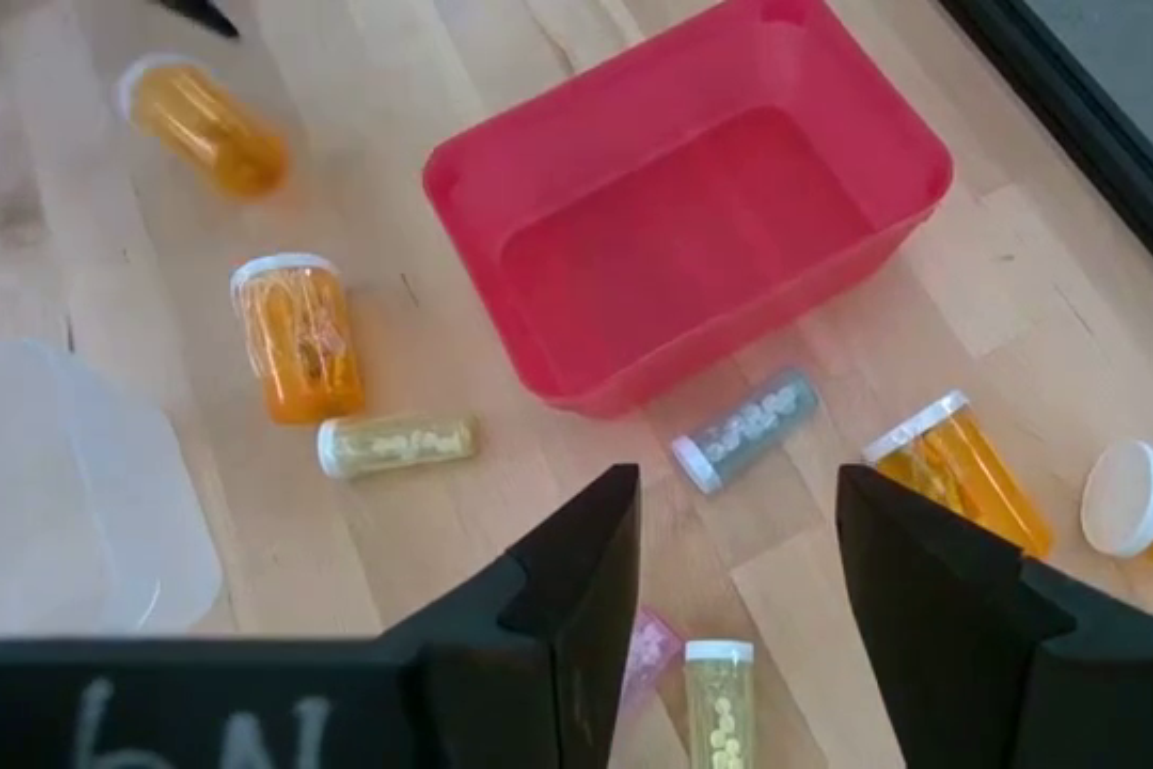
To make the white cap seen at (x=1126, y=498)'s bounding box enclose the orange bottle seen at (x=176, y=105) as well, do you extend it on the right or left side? Left
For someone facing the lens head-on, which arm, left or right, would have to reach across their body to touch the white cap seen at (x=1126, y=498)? Right
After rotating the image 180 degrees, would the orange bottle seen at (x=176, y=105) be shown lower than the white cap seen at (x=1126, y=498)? Yes
